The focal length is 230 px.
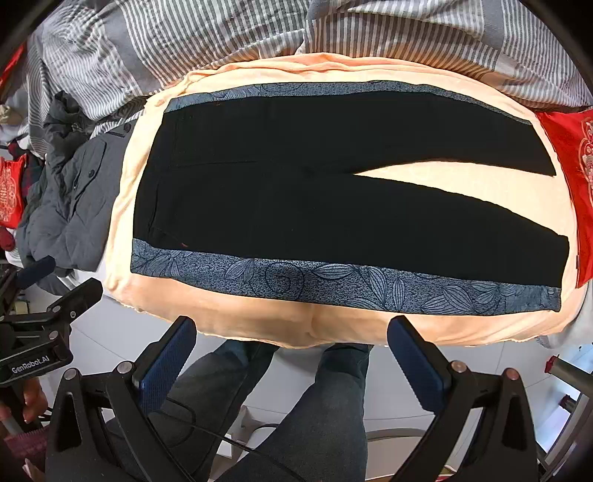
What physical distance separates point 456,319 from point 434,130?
0.31 metres

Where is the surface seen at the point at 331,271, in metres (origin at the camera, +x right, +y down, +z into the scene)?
(0.054, 0.031, 0.306)

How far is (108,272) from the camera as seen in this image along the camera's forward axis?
422 mm

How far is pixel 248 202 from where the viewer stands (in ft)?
1.09

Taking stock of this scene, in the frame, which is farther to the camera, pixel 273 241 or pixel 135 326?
pixel 135 326

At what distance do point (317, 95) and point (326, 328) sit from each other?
0.40m

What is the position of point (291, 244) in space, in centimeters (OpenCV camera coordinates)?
(-0.1, -0.5, 31.6)

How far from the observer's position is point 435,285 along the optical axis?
0.896 feet

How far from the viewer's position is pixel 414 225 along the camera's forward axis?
11.35 inches

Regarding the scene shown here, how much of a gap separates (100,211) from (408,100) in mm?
723

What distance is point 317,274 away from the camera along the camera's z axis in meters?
0.31

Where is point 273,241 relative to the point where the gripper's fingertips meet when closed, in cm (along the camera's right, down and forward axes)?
(-2.7, -4.6, 19.1)

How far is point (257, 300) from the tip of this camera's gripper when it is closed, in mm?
228

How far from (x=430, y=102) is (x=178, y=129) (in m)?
0.49

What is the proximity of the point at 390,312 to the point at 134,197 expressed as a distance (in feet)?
1.77

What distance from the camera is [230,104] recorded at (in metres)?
0.36

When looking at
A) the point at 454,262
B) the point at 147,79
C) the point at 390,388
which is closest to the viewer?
the point at 454,262

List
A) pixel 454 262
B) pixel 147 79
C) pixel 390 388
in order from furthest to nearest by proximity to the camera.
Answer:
pixel 390 388, pixel 147 79, pixel 454 262

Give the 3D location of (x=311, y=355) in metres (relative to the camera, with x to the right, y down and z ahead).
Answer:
(0.079, 0.429, 0.846)

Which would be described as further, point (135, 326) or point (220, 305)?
point (135, 326)

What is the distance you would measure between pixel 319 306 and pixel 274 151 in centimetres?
25.0

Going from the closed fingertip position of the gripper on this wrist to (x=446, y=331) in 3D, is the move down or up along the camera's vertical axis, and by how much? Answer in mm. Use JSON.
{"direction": "down", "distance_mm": 91}

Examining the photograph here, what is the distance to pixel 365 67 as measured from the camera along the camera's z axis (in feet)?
1.11

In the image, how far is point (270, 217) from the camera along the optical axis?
32.4 cm

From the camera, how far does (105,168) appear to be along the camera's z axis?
43.2cm

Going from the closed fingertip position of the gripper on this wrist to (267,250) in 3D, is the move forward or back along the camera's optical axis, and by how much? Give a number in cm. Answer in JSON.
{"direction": "forward", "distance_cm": 19.3}

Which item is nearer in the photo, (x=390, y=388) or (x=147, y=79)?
(x=147, y=79)
